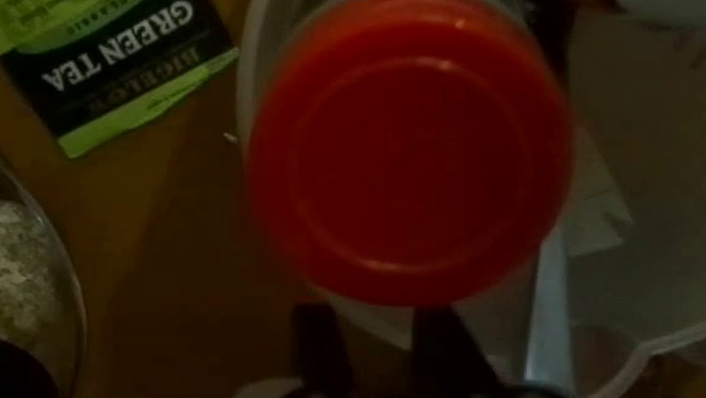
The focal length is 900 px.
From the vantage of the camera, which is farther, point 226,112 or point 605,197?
point 226,112

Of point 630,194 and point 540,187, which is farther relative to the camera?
point 630,194

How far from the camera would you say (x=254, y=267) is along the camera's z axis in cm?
32.3

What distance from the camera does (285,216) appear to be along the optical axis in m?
0.151

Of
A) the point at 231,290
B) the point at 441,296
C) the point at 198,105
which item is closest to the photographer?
the point at 441,296

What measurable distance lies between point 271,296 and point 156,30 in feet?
0.356

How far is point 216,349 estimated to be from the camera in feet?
1.113

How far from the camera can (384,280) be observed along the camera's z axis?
0.157 m

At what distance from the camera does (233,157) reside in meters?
0.301

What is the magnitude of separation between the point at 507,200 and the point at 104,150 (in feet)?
0.587

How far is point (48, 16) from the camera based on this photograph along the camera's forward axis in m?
0.266

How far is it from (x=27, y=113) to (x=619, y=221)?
0.591ft

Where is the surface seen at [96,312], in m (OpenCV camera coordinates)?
(-0.095, 0.042, 0.324)

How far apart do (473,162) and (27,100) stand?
0.182 m

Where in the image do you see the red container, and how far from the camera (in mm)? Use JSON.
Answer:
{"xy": [410, 148], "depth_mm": 146}

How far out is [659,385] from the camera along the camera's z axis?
0.346 meters

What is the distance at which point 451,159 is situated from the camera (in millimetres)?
147

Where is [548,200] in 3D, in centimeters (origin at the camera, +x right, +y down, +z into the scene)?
(3.1, 0.1, 15.2)
